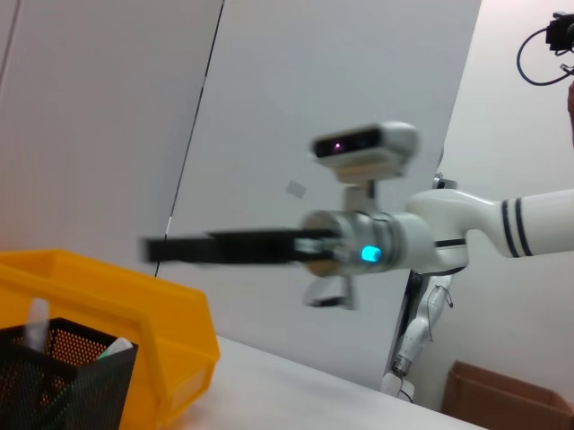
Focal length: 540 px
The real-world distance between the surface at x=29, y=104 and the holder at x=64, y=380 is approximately 34 cm.
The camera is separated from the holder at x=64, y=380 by 34 cm.
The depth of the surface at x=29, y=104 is 57 cm.
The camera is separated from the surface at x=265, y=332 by 87 cm.
